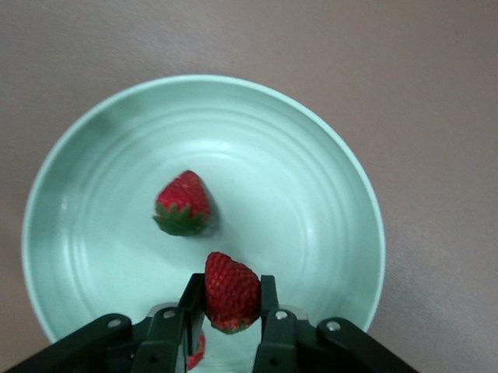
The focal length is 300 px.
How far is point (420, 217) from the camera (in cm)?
18.7
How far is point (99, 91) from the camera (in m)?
0.181
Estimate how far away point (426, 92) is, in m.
0.178
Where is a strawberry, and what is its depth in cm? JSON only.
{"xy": [231, 292], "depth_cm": 13.8}
